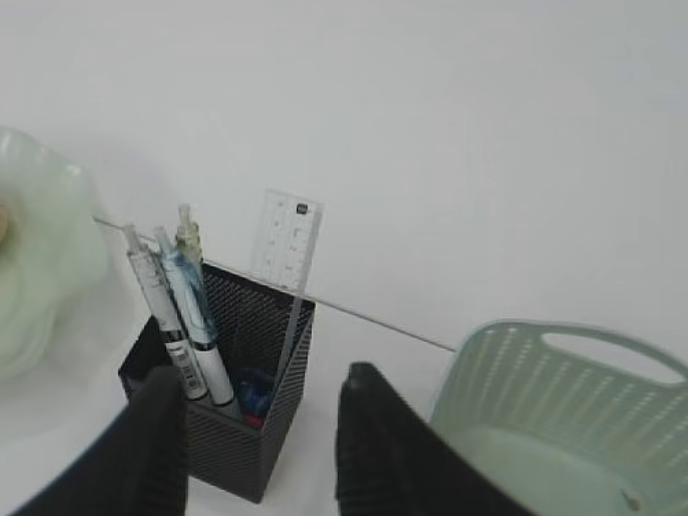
The gripper needs to line up with the pen at pixel (143,261); what side-to-side move does that take, in cm?
5.0 centimeters to the left
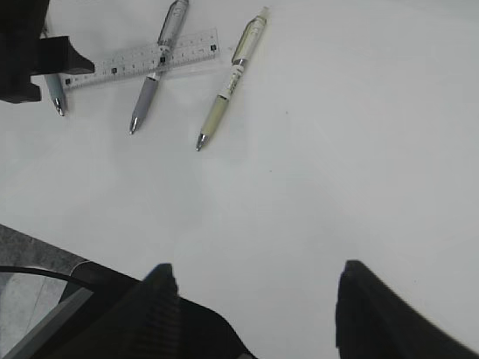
The gripper needs to line up with the ruler at pixel (198,47); what side-to-side move does that take, in cm?
4.7 centimeters to the left
